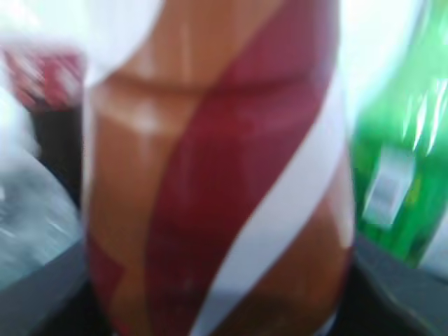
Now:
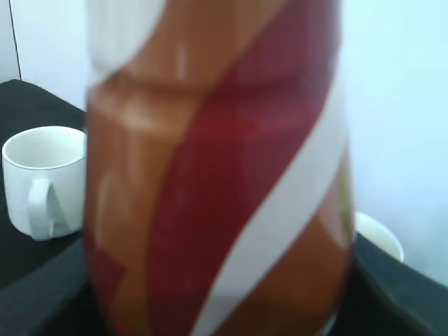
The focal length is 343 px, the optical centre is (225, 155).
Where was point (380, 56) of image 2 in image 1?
out of view
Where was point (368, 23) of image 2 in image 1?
out of view
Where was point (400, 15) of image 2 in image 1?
out of view
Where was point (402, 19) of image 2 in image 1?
out of view
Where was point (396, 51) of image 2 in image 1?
out of view
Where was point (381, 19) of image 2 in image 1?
out of view
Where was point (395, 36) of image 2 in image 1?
out of view
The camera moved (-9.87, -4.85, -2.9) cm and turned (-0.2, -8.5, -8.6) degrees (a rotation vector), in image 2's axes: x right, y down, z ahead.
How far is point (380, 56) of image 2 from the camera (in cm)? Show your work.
In image 1: out of view, so can't triangulate
Depth ≈ 33.2 cm
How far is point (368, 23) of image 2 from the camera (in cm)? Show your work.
In image 1: out of view, so can't triangulate
Depth ≈ 32.6 cm
